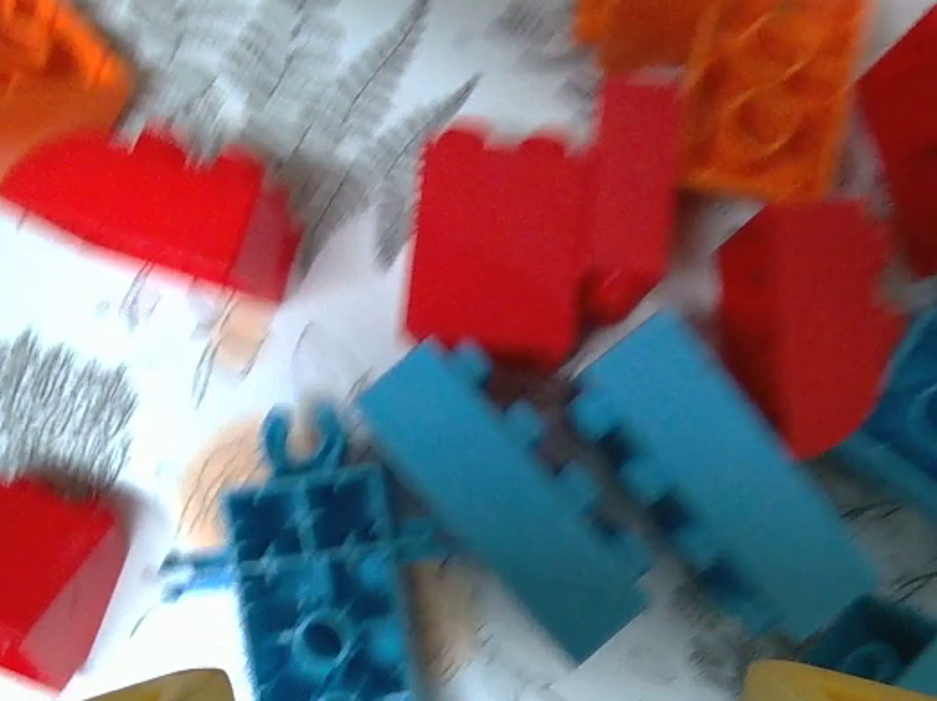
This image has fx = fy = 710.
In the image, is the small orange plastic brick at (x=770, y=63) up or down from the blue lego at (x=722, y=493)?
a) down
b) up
b
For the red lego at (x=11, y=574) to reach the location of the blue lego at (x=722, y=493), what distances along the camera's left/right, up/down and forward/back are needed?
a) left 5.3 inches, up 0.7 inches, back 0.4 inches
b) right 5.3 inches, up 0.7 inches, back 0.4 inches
b
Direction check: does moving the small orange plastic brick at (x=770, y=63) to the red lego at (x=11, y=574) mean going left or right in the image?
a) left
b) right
a
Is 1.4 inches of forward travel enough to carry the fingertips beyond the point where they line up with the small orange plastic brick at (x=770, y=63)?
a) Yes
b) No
b
